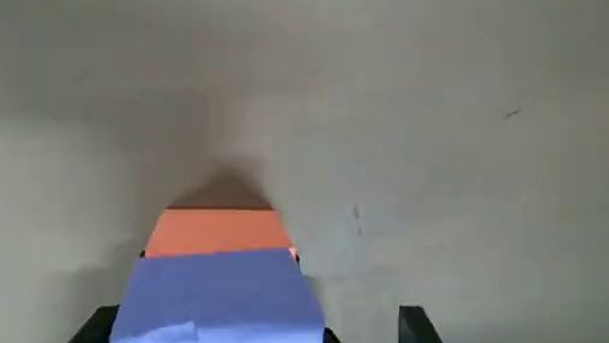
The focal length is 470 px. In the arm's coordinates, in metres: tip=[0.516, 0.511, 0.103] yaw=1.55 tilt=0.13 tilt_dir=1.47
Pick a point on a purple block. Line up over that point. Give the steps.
Purple block: at (218, 334)
Where the gripper would land: (265, 309)
Error right in the image ≈ -0.013 m
Error up in the image ≈ 0.013 m, after correcting for the viewing angle (in raw pixels, the point is below the landing spot)
Image right, in the arm's axes = (cos(yaw), sin(yaw)) = (cos(1.55), sin(1.55)) = (0.021, 1.000)
Image up, in the arm's axes = (-sin(yaw), cos(yaw)) = (-1.000, 0.021)
Move = error right × image right + error up × image up = -0.013 × (0.021, 1.000) + 0.013 × (-1.000, 0.021) = (-0.013, -0.013) m
Goal = tip + move = (0.516, 0.511) + (-0.013, -0.013) = (0.503, 0.498) m
Length of the move = √((-0.013)² + (-0.013)²) = 0.018 m
Already lined up (within 0.02 m)? 0.018 < 0.02, so yes
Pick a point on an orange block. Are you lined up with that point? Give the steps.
Orange block: at (186, 232)
Where the gripper would land: (265, 309)
Error right in the image ≈ -0.029 m
Error up in the image ≈ 0.013 m
Image right, in the arm's axes = (cos(yaw), sin(yaw)) = (cos(1.55), sin(1.55)) = (0.021, 1.000)
Image up, in the arm's axes = (-sin(yaw), cos(yaw)) = (-1.000, 0.021)
Move = error right × image right + error up × image up = -0.029 × (0.021, 1.000) + 0.013 × (-1.000, 0.021) = (-0.014, -0.029) m
Goal = tip + move = (0.516, 0.511) + (-0.014, -0.029) = (0.502, 0.482) m
Length of the move = √((-0.014)² + (-0.029)²) = 0.032 m
Lined up (within 0.02 m)? 0.032 ≥ 0.02, so no
